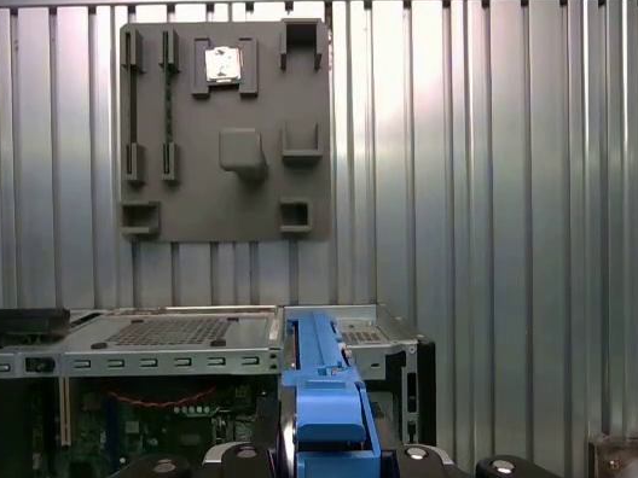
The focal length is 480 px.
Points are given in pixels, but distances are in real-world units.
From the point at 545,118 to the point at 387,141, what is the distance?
0.539 feet

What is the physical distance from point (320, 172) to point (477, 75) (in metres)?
0.19

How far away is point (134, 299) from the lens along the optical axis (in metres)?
0.48

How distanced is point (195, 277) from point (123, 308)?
0.247 feet

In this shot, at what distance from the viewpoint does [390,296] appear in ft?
1.61

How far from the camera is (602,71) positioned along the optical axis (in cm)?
49.9

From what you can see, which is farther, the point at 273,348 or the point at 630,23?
the point at 630,23

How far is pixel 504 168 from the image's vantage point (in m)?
0.49

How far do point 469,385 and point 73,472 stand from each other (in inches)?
15.99

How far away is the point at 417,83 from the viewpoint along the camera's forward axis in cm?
48.8

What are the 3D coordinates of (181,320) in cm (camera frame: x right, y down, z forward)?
(-11.7, 7.0, 40.3)

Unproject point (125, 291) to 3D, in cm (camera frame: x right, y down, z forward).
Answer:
(-19.7, 5.4, 47.6)

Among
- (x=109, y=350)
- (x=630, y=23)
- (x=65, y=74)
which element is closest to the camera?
(x=109, y=350)

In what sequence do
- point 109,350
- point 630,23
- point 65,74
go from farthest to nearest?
point 630,23 → point 65,74 → point 109,350

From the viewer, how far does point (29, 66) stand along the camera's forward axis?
0.47 metres

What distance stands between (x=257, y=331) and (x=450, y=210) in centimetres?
24.5

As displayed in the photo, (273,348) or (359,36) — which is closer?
(273,348)

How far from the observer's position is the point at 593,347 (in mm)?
504

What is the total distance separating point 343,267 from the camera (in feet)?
1.60

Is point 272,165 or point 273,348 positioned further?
point 272,165

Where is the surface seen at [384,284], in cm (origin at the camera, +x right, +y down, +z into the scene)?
(6.6, 4.6, 49.0)

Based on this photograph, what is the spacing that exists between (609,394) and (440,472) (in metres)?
0.50

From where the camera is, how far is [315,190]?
0.48m
